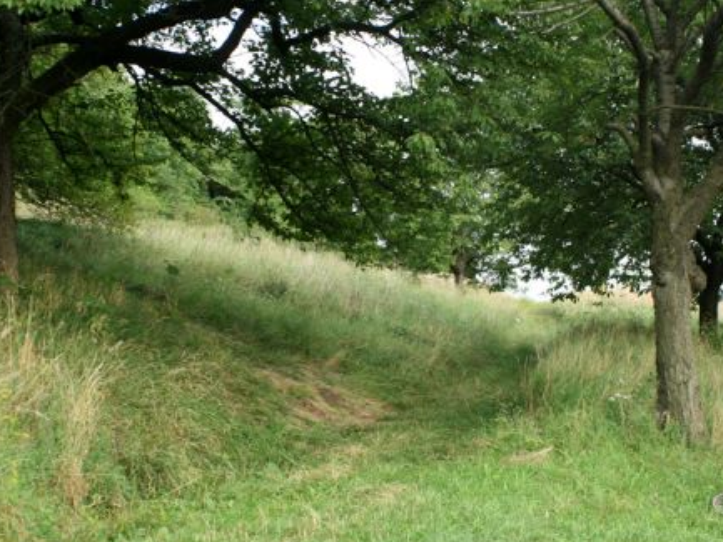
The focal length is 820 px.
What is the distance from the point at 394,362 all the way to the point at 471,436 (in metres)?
5.32

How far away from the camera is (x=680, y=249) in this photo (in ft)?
26.8

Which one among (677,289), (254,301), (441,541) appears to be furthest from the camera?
(254,301)

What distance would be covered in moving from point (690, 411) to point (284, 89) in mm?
6027

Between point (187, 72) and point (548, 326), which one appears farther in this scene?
point (548, 326)

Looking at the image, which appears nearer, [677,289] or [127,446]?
[127,446]

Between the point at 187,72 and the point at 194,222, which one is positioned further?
the point at 194,222

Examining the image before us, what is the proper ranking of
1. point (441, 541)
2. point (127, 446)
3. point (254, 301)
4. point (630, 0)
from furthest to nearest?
point (254, 301) > point (630, 0) > point (127, 446) > point (441, 541)

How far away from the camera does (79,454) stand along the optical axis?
19.7ft

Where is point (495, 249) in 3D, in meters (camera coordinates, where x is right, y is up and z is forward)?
(2.50, 0.41, 15.19)

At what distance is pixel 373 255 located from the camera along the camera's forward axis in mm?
12312

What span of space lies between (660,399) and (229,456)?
170 inches

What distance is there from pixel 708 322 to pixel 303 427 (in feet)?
29.0

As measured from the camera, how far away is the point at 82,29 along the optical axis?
1018 cm

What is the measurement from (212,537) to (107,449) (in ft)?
4.63

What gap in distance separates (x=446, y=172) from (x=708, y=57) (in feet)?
10.6

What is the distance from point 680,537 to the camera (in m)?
5.35

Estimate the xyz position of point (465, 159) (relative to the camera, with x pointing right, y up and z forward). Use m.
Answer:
(1.21, 1.31, 9.53)

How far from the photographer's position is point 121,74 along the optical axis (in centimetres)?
1243

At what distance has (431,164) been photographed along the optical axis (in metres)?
9.45

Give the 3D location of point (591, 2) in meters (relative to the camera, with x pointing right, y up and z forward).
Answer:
(2.30, 2.68, 8.06)

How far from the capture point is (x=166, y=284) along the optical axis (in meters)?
12.9

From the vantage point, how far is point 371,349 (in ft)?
45.7
